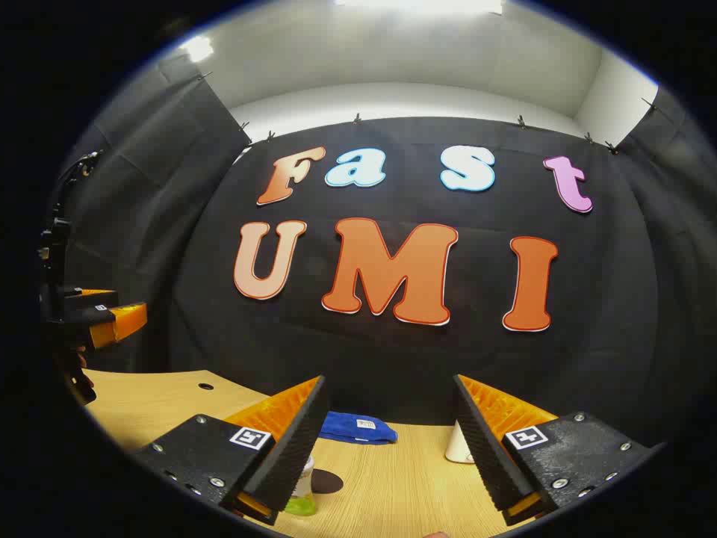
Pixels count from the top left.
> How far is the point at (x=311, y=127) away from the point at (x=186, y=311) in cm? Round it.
134 cm
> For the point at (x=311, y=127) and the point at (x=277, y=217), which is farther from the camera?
the point at (x=311, y=127)
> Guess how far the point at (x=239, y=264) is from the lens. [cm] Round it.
77 cm
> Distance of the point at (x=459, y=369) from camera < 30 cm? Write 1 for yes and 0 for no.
0
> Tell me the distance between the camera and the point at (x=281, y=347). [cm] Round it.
64 cm
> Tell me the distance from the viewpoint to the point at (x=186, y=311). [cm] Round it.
78 cm
